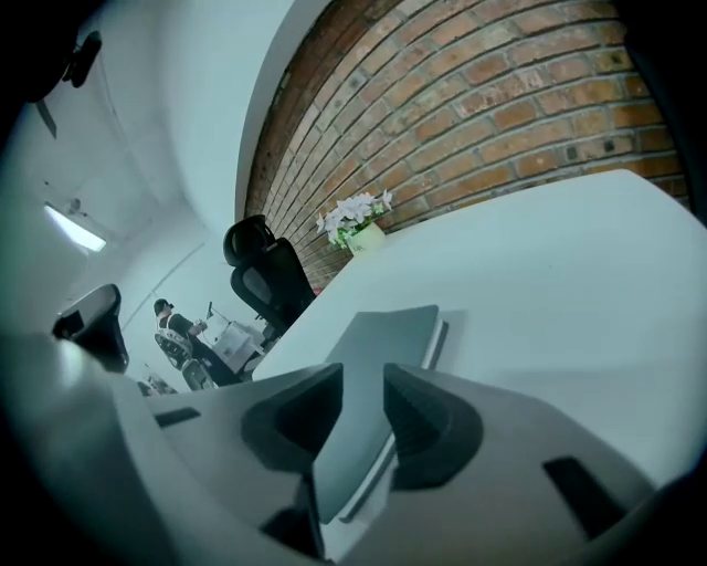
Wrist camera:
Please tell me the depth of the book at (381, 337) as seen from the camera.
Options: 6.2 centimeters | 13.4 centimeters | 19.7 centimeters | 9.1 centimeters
19.7 centimeters
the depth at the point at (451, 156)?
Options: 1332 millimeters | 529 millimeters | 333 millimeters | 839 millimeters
333 millimeters
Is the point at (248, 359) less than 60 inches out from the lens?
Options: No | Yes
No
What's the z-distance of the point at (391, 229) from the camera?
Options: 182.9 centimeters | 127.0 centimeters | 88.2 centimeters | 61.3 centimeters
61.3 centimeters
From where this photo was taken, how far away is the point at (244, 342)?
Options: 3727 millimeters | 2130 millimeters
2130 millimeters
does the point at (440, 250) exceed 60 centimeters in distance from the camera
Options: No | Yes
No
